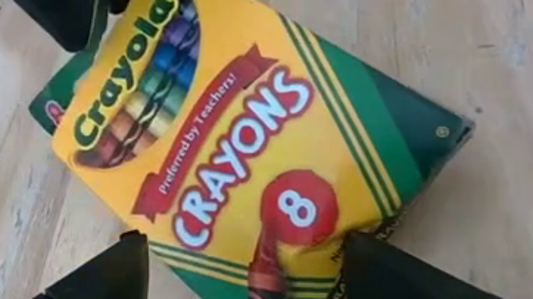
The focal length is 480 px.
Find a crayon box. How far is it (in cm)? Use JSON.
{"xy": [252, 146], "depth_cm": 11.8}
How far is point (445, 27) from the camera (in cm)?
12.4
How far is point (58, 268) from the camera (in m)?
0.176
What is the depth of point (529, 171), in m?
0.098
